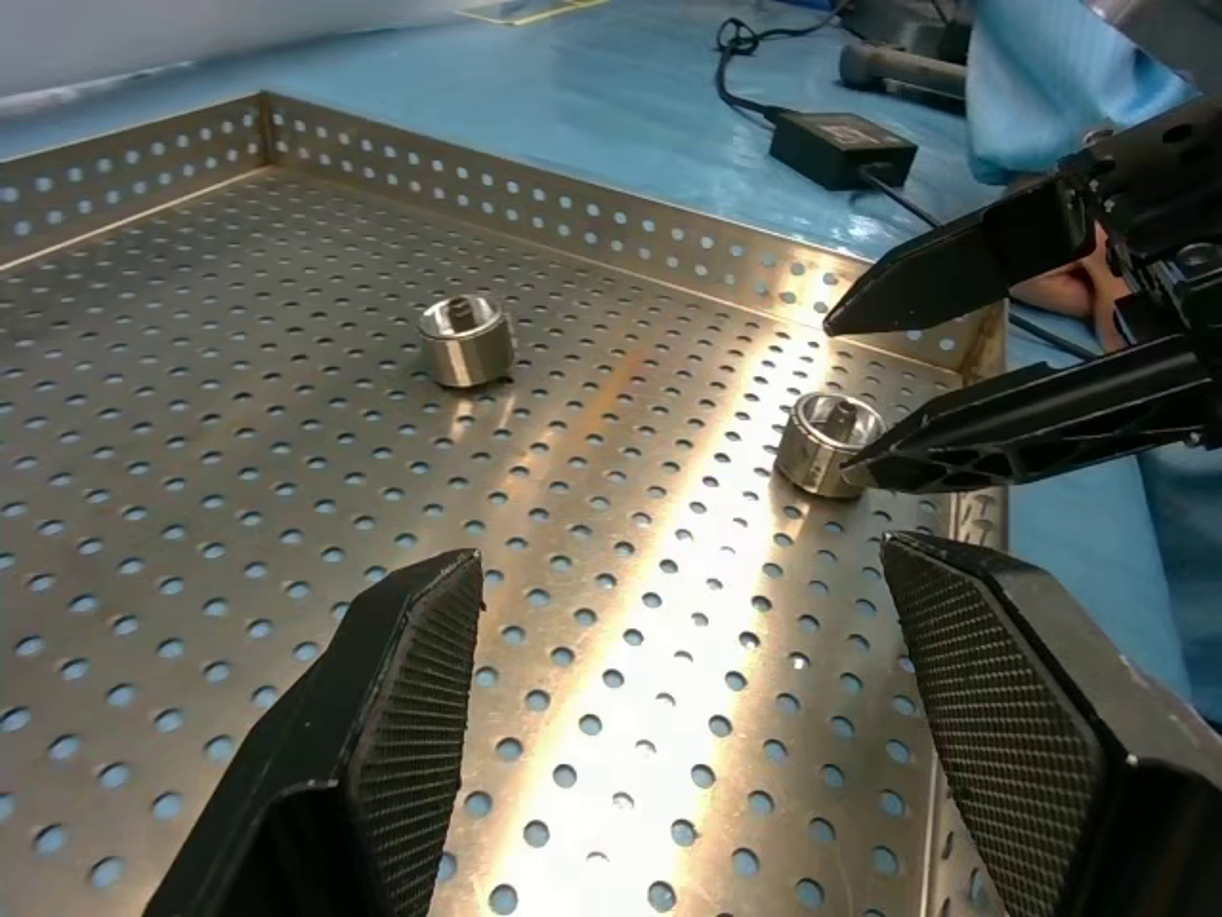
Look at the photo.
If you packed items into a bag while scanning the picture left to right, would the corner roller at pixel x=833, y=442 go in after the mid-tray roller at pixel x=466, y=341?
yes

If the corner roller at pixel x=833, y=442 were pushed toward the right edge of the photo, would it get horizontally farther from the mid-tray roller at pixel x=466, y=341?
yes

